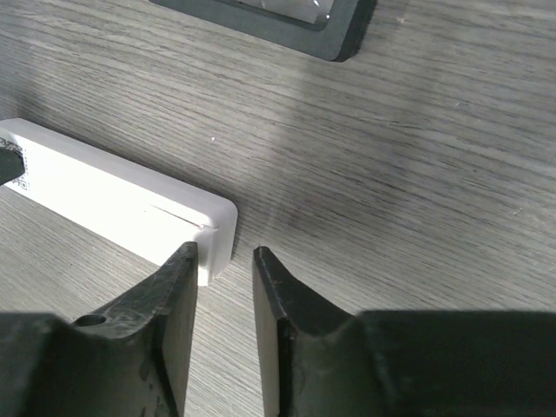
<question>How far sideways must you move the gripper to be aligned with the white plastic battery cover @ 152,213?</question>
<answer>left: 3.1 cm</answer>
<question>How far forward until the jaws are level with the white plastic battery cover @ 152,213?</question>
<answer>1.8 cm</answer>
